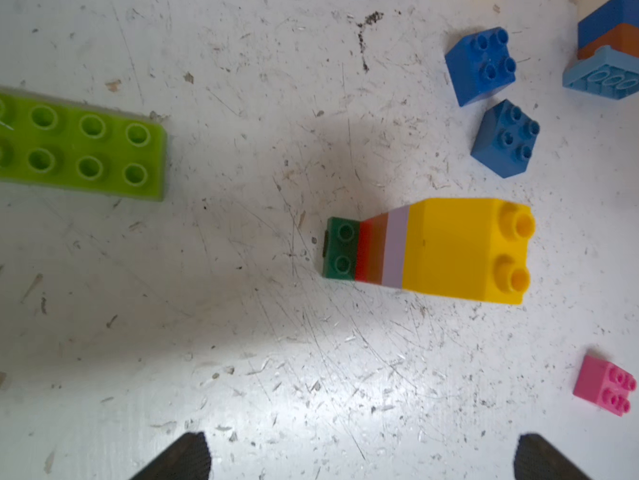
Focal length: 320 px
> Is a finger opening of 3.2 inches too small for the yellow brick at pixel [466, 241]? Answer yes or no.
No
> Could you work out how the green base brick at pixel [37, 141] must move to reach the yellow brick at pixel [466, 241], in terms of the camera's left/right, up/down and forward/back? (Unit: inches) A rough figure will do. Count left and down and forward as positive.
-7, +2, -1
